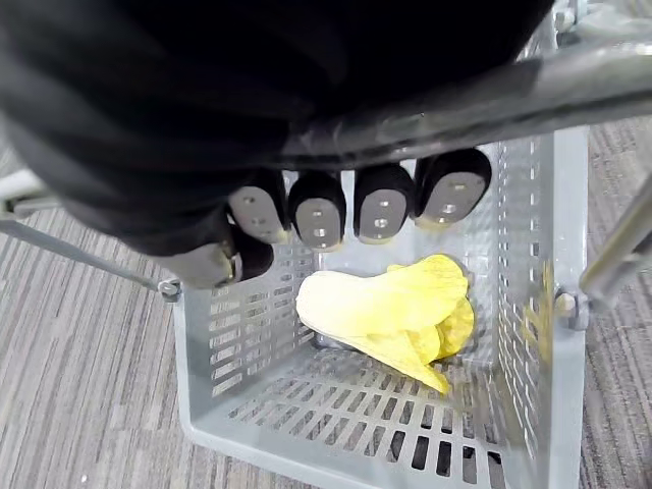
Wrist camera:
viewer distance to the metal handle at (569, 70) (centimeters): 4
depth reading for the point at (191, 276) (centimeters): 10
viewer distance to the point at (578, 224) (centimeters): 14
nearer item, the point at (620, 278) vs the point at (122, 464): point at (620, 278)
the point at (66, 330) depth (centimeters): 94
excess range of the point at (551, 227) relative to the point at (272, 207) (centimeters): 6
